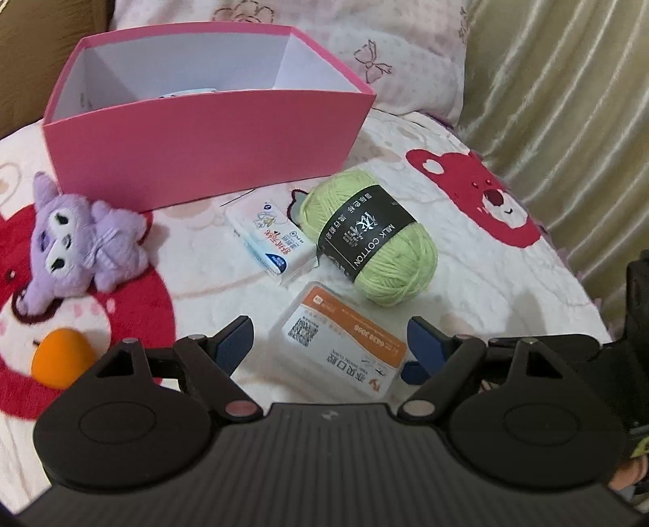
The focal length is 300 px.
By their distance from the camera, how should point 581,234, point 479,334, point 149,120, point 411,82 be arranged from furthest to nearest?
point 581,234
point 411,82
point 479,334
point 149,120

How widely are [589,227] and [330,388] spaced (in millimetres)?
787

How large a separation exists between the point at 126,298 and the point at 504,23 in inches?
40.99

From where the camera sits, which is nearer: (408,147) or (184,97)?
(184,97)

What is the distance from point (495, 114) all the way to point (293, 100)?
31.60 inches

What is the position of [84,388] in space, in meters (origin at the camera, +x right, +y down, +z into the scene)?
(-0.065, 0.036, 0.055)

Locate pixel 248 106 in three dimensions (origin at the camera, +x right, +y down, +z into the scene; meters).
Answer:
(-0.059, -0.109, 0.197)

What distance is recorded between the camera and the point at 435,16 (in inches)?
15.94

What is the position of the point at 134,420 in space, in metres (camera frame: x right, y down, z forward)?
(-0.044, 0.037, 0.050)

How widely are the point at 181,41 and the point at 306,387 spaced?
390 millimetres

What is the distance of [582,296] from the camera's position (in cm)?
36.5

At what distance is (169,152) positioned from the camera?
0.631 feet

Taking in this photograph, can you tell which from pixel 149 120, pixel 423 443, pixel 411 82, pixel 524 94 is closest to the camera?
pixel 423 443

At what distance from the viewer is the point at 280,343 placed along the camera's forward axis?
0.603 ft

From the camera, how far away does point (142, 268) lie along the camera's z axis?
0.644 ft

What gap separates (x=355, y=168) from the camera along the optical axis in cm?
35.9

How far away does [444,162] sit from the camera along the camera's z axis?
1.452 feet

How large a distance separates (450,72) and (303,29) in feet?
1.004

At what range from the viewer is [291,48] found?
346mm

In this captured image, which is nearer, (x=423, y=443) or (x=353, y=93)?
(x=423, y=443)

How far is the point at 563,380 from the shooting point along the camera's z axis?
5.7 cm

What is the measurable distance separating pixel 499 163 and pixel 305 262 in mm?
776
